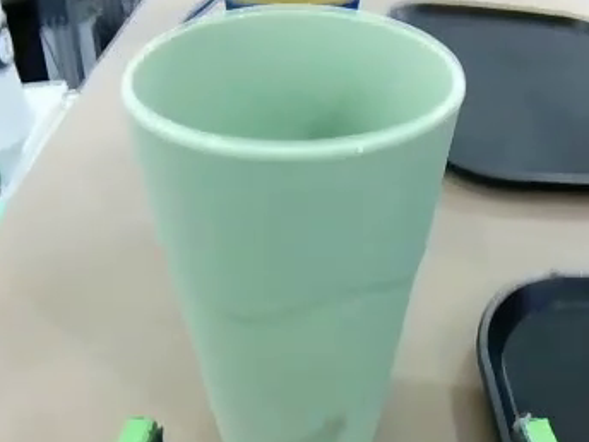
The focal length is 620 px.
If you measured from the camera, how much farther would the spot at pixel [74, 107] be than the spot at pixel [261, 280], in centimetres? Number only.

34.4

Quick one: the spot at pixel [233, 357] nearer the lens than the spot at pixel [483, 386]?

Yes.

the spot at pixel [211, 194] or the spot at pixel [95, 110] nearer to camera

spot at pixel [211, 194]

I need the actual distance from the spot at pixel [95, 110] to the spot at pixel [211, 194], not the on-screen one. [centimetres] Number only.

39.0

